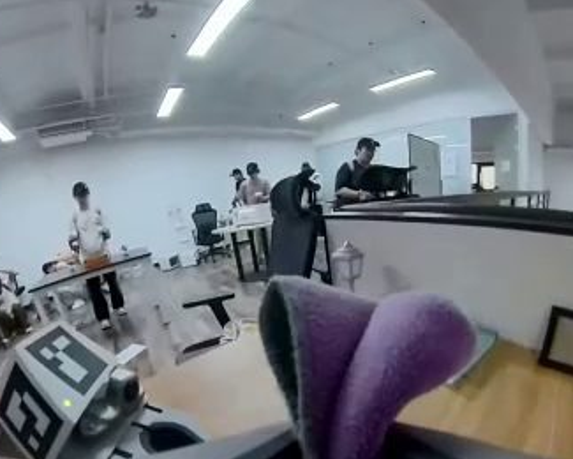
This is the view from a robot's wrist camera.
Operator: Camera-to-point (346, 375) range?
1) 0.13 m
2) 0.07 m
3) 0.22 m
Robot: 2
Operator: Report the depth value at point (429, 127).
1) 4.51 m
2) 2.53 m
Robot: 1
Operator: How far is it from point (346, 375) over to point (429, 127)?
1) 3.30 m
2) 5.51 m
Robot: 2
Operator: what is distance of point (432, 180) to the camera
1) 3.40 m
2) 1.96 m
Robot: 1
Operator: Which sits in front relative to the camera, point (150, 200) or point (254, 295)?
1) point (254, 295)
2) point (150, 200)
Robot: 1
